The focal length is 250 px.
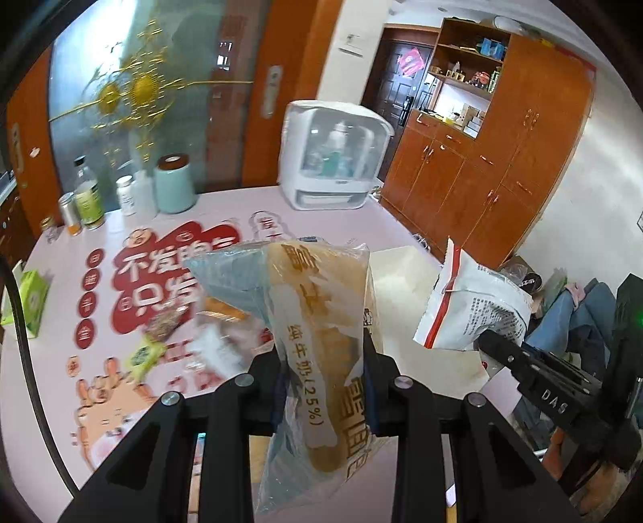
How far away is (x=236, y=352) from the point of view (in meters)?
0.313

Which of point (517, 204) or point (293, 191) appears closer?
point (293, 191)

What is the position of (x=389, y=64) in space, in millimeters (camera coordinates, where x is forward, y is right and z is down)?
(2214, 882, -2638)

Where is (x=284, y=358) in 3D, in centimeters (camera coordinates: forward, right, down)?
(9.4, -1.4, 3.4)

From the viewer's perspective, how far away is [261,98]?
1.756 ft

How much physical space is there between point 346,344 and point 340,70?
75.8 centimetres

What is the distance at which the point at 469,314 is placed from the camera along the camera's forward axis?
144 millimetres

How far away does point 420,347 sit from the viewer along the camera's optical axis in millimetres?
429

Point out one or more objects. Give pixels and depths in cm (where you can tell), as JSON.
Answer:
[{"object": "white cabinet appliance", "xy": [334, 161], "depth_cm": 60.8}, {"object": "green tissue box", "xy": [28, 298]}, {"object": "green packet", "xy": [141, 354], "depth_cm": 28.4}, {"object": "mint canister", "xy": [175, 185], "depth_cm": 49.4}]

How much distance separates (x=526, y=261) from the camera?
1441mm

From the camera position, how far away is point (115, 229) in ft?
1.504

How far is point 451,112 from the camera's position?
1665 mm

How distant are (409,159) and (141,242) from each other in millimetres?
2148

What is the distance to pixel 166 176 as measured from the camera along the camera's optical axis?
46.9cm

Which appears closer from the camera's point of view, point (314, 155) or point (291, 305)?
point (291, 305)

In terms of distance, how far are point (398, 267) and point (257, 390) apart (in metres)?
0.500

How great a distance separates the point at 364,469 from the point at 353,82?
35.86 inches

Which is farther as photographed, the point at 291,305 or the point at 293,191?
the point at 293,191
